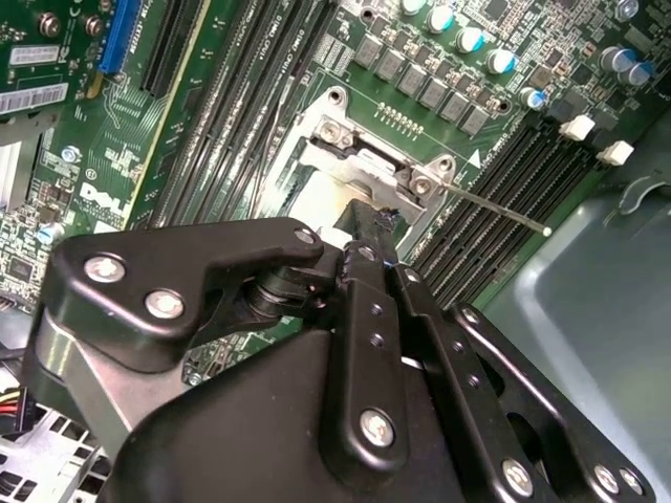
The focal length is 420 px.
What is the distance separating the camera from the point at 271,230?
10.8 cm

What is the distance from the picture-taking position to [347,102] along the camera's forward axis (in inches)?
6.75

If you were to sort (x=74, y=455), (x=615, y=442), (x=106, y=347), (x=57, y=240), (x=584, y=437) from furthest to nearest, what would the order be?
(x=74, y=455)
(x=57, y=240)
(x=615, y=442)
(x=584, y=437)
(x=106, y=347)

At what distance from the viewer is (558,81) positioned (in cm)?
16.4

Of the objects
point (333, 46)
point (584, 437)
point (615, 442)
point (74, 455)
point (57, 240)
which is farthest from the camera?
point (74, 455)

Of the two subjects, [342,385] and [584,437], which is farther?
[584,437]

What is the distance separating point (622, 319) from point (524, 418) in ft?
0.245

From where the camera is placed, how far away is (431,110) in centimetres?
17.2

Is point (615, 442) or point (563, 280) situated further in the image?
point (563, 280)

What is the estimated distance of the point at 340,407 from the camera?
6.4 centimetres

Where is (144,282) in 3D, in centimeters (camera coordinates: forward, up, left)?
(7.1, -0.6, 3.2)

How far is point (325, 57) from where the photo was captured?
16.5cm

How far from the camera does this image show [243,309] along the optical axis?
4.21 inches

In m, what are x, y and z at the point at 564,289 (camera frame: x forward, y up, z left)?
(0.179, -0.018, -0.100)

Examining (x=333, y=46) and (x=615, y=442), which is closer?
(x=615, y=442)

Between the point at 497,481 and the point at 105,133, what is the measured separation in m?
0.196

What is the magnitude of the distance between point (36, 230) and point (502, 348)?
0.222 m

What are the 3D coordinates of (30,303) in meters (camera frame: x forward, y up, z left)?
(0.230, -0.030, 0.170)

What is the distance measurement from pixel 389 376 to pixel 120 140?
0.555 ft

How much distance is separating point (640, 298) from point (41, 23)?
212 millimetres

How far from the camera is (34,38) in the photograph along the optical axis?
0.122 m

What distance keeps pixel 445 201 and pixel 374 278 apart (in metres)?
0.089

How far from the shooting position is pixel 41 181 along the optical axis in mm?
196
